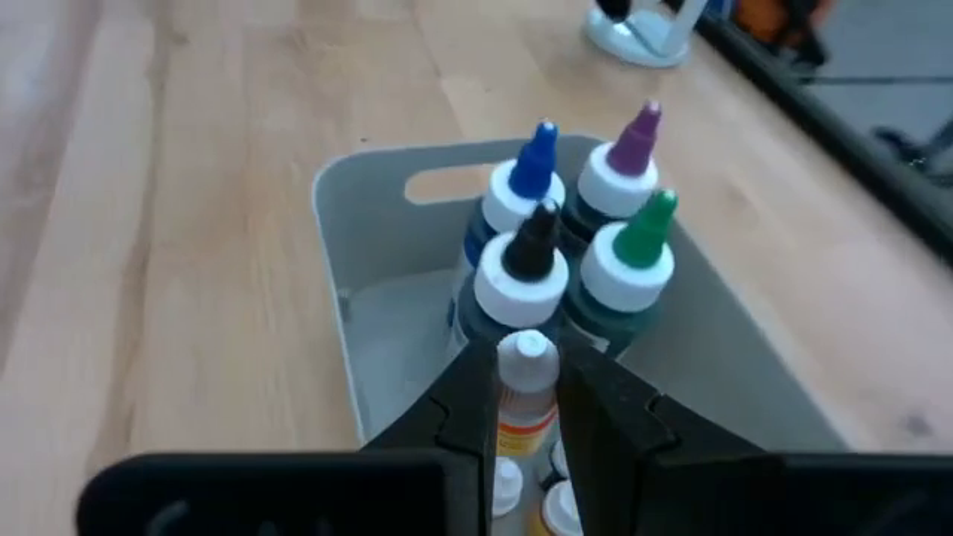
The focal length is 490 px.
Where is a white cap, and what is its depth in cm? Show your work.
Location: (623, 288)
Edge pixels: (588, 250), (662, 288)
Span in the image = √((662 - 588)² + (288 - 250)²) = 83 px
True span ≈ 2.6 cm
Distance from the camera = focal length × true span / span in the image = 490 × 2.6 / 83 = 15.3 cm
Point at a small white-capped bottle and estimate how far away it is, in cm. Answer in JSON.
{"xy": [527, 355], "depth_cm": 10.0}
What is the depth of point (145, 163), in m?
0.277
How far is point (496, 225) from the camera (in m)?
0.164
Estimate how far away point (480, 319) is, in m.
0.153
